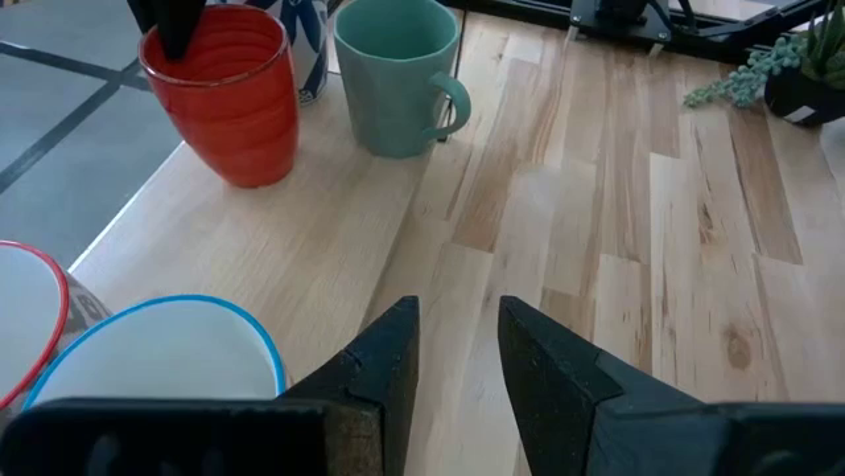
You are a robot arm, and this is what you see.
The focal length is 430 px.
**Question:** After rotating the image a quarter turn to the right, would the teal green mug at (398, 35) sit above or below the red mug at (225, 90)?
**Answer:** below

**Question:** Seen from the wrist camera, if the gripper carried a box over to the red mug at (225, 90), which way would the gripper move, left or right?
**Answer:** left

